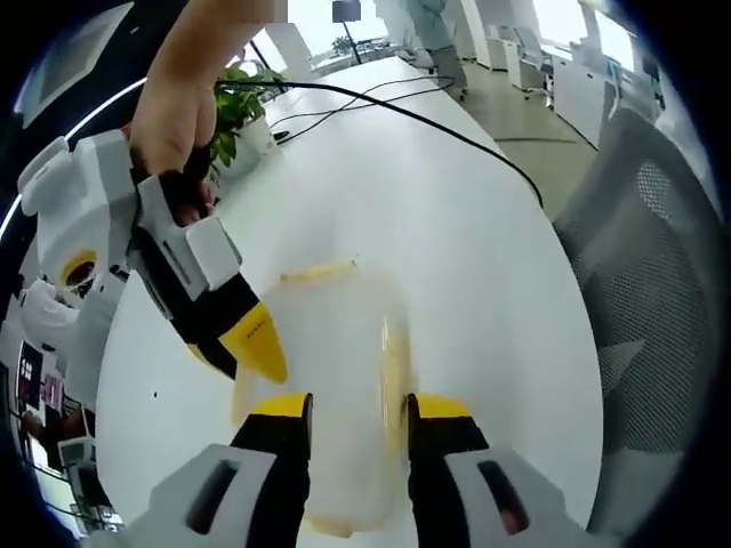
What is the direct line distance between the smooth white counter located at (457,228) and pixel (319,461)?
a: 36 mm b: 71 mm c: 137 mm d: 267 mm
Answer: d: 267 mm
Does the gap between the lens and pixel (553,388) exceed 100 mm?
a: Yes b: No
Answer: a: Yes
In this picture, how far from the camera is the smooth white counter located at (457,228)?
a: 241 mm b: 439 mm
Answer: a: 241 mm
